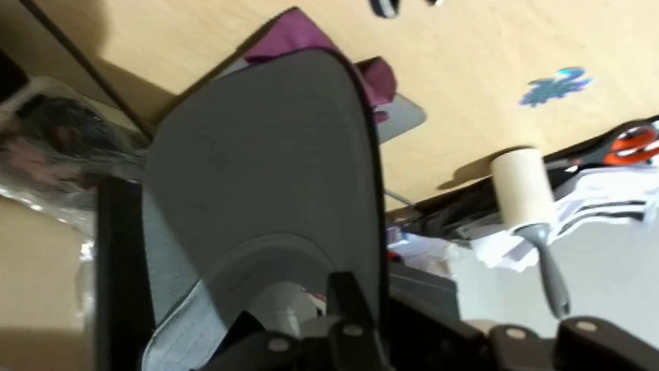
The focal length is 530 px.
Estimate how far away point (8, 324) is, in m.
0.633
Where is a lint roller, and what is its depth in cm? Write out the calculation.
Pixel: (522, 188)
Opposite edges: (513, 151), (553, 314)
Size in the image = sqrt((553 - 513)**2 + (314 - 151)**2) = 168 px
True size ~ 22.0 cm
Depth = focal length * true size / size in the image = 530 * 22.0 / 168 = 69.4 cm
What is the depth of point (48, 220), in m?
0.701
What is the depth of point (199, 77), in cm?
50.4
